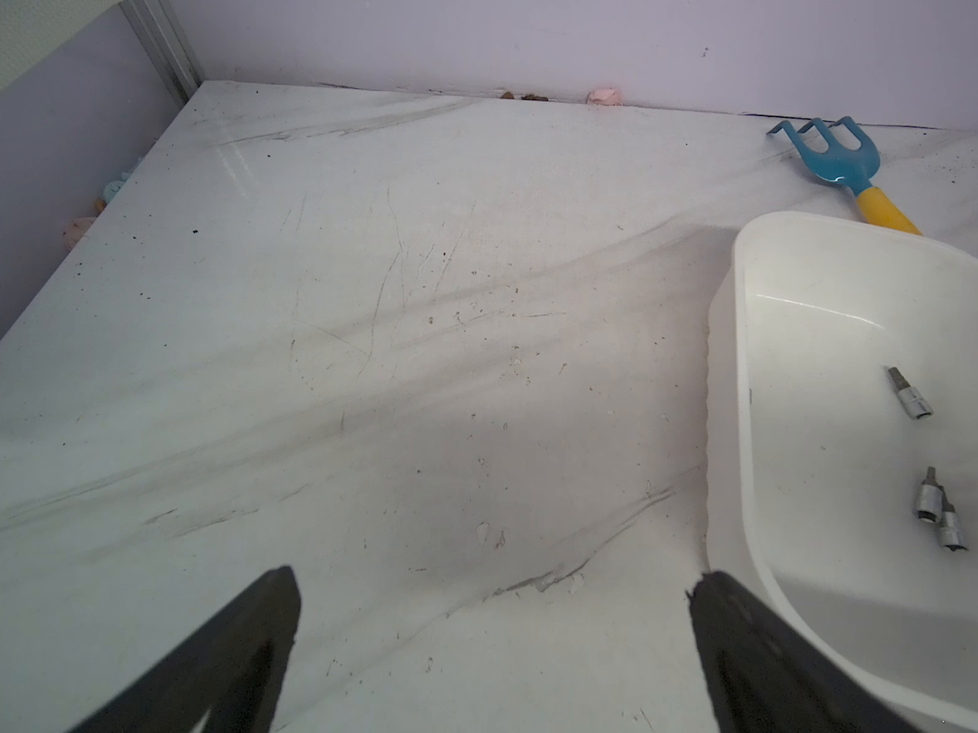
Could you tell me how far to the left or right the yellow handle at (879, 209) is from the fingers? right 0.314 meters
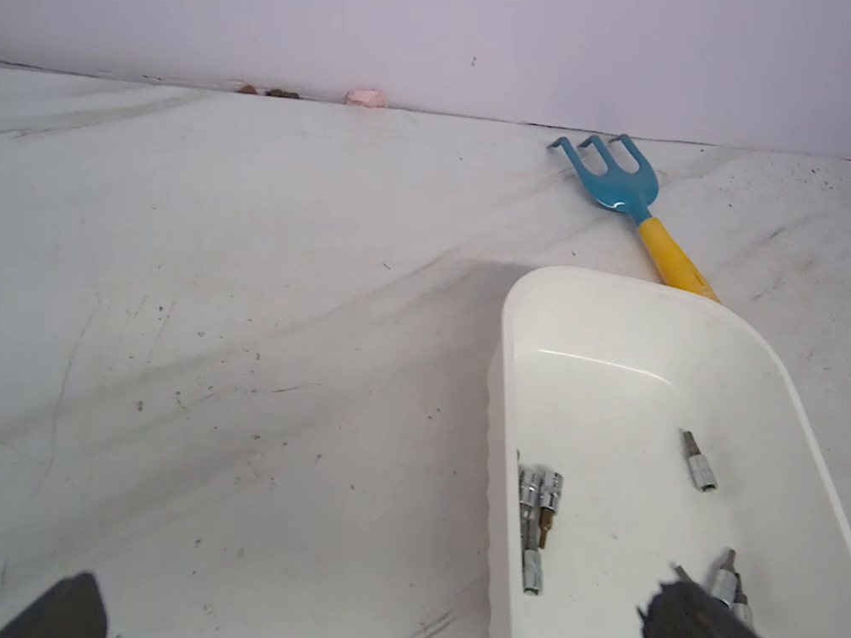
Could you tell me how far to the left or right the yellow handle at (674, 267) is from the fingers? right 0.217 meters
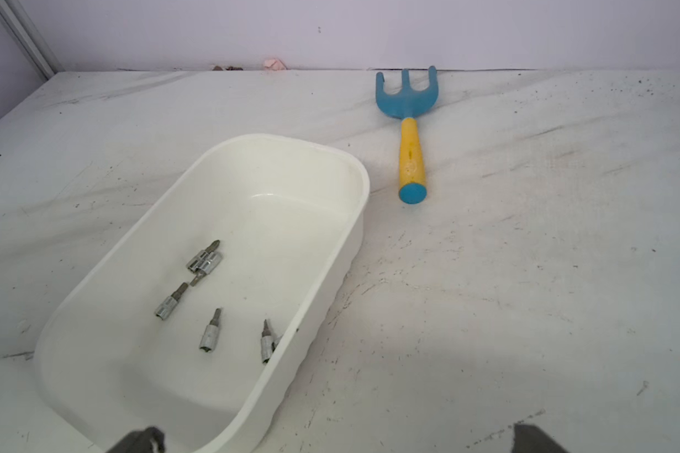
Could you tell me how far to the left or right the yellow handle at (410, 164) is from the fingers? right 0.074 meters
